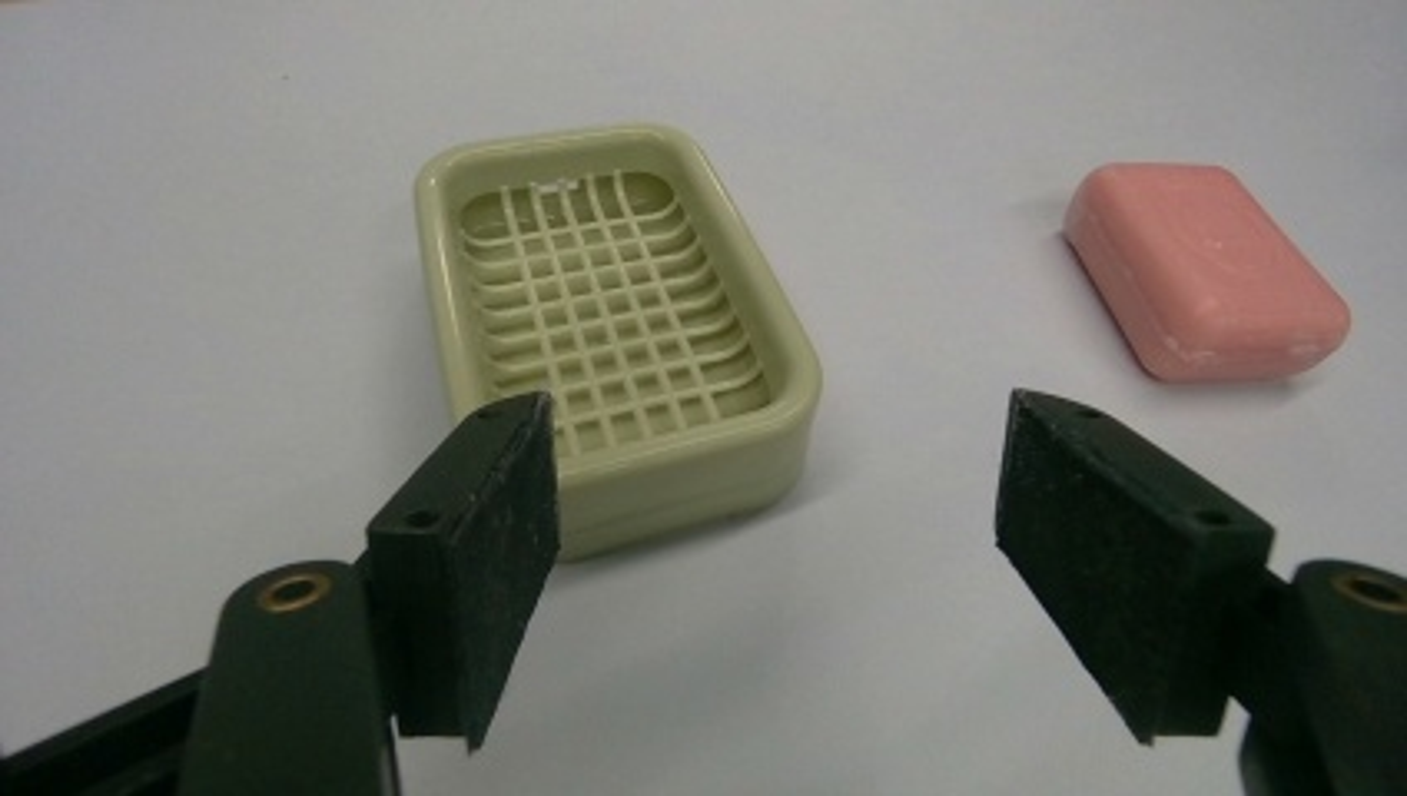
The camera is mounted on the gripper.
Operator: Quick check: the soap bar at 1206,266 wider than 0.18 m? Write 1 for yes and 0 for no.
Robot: 0
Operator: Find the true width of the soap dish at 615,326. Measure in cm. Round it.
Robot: 8 cm
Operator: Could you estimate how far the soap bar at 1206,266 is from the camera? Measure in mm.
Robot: 207 mm
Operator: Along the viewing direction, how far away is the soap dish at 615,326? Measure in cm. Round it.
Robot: 19 cm
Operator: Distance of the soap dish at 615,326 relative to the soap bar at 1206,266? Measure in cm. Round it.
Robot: 17 cm
